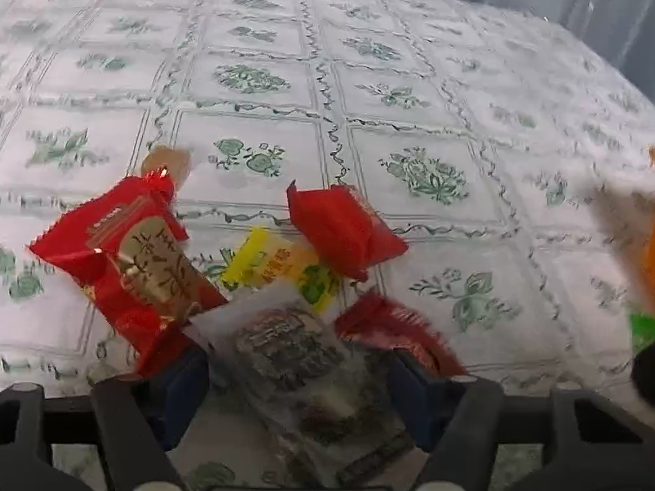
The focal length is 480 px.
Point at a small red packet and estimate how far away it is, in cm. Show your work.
Position in the image: (345, 231)
Edges: (315, 249), (364, 202)
Apparent span = √((364 − 315)² + (249 − 202)²) = 68 px
True span ≈ 2.9 cm
Depth = focal length × true span / apparent span = 480 × 2.9 / 68 = 20.5 cm
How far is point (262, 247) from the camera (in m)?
0.21
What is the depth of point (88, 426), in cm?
8.8
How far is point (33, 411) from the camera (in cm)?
7.8
